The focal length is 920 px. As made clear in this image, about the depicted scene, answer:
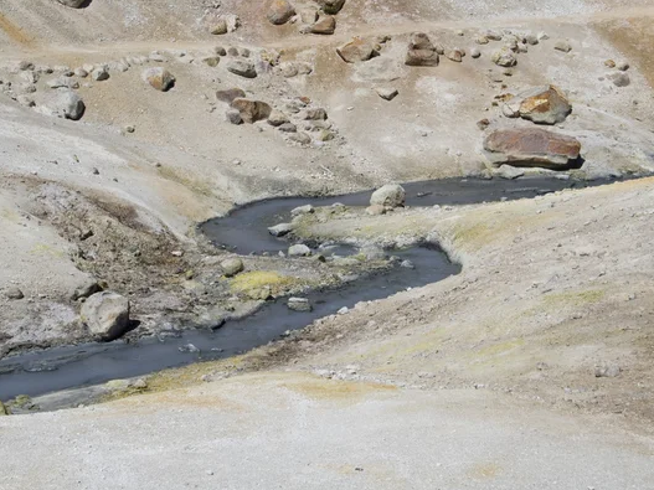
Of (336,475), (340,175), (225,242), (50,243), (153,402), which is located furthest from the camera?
(340,175)

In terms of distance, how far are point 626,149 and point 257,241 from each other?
1266 inches

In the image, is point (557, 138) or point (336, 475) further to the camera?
point (557, 138)

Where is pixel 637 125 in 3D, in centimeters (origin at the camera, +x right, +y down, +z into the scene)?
(2464, -946, 7238)

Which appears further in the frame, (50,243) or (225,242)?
(225,242)

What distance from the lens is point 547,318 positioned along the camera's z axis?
3131cm

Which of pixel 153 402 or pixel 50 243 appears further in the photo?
pixel 50 243

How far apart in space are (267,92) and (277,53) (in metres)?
5.42

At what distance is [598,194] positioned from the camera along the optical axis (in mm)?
45390

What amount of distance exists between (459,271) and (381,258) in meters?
4.34

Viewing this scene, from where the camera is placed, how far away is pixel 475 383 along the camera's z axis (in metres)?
27.9

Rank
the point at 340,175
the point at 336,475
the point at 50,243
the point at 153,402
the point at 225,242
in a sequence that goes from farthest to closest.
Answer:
the point at 340,175
the point at 225,242
the point at 50,243
the point at 153,402
the point at 336,475

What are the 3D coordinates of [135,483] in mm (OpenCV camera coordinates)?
(-4287, 5346, 20613)

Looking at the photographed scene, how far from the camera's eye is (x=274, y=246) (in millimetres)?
49706

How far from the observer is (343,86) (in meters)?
72.1

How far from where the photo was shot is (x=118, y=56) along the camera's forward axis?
67.9m

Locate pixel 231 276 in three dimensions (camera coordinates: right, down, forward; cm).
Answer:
(-455, 148, 4367)

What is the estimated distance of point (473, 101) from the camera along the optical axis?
7202 centimetres

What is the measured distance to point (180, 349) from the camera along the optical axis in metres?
36.1

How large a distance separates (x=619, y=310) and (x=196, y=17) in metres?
55.2

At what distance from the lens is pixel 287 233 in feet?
169

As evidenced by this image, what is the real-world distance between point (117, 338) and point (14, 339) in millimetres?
3899

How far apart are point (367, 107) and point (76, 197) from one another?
29373 mm
